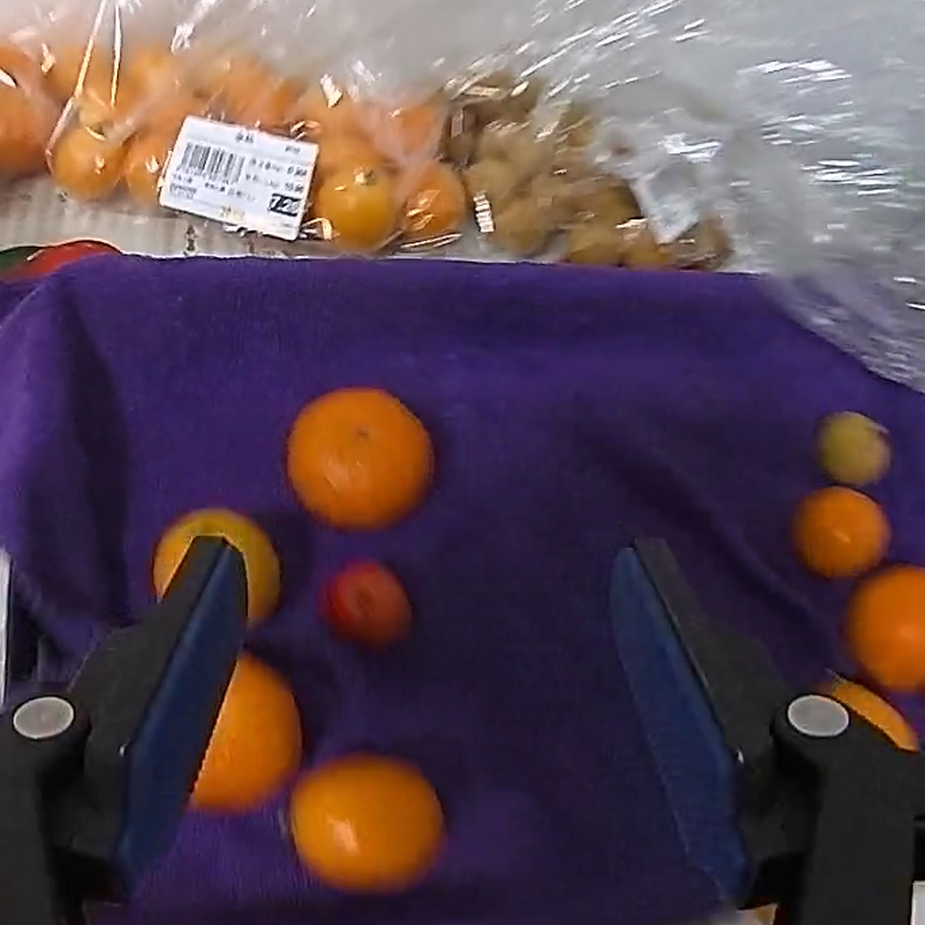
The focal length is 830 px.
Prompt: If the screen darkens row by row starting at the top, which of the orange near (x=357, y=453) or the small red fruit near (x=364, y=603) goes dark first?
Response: the orange

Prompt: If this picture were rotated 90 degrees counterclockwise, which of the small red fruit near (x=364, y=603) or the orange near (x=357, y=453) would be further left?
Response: the orange

